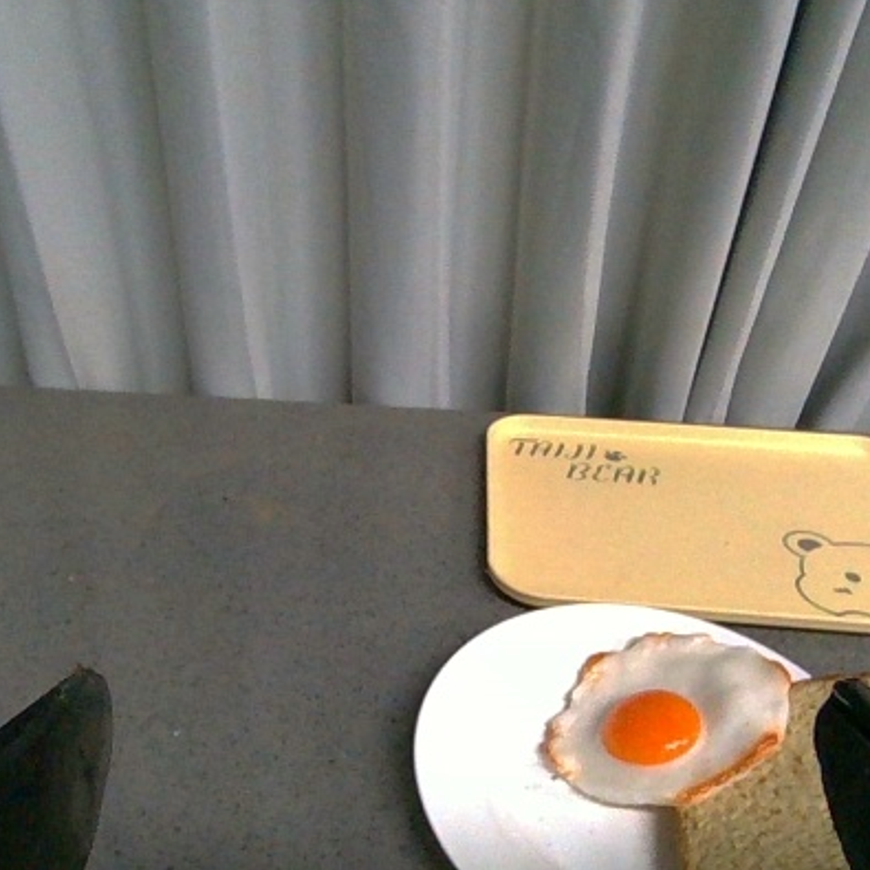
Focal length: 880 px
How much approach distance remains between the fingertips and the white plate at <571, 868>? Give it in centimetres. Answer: 15.5 centimetres.
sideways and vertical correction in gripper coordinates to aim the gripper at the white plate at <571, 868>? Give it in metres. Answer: Right: 0.069 metres, down: 0.227 metres.
